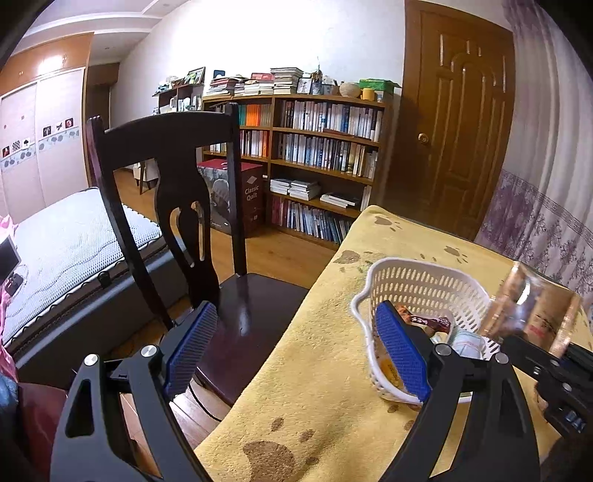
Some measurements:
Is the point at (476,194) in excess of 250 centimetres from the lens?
No
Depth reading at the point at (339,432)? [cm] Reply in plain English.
Along the camera's viewing axis, the point at (339,432) is 14.1 centimetres out.
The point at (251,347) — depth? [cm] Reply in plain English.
From where the picture was taken, the point at (251,347) is about 52.5 centimetres away.
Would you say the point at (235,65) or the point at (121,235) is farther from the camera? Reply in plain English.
Comparing the point at (235,65) with the point at (121,235), the object at greater depth is the point at (235,65).
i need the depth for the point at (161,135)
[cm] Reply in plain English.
The point at (161,135) sits 39.5 centimetres from the camera.
